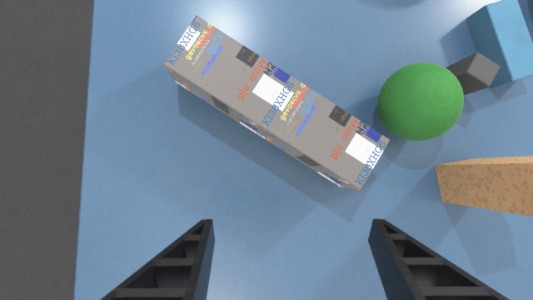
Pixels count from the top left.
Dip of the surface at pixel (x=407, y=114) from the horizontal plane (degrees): 51 deg
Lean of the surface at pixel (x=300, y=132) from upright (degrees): 90 deg
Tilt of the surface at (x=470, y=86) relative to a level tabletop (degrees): 90 deg
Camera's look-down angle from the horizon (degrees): 85 deg
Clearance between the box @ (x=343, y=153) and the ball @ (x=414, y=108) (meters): 0.017 m
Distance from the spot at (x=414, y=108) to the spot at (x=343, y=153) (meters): 0.066 m
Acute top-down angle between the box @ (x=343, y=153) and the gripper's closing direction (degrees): 32 deg
